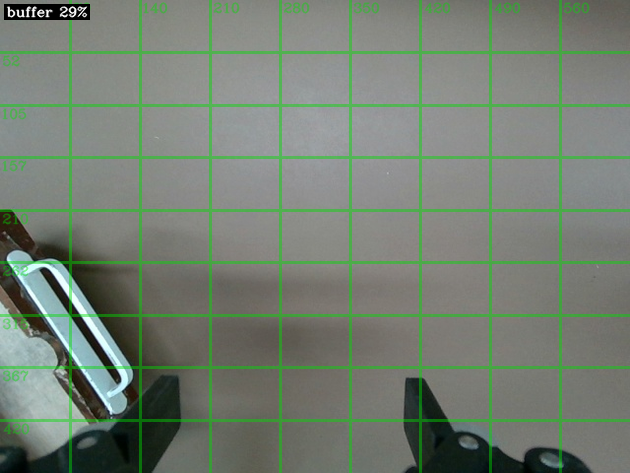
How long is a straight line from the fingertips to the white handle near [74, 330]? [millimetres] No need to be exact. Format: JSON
{"value_mm": 375}
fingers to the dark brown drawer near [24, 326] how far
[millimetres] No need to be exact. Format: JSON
{"value_mm": 385}
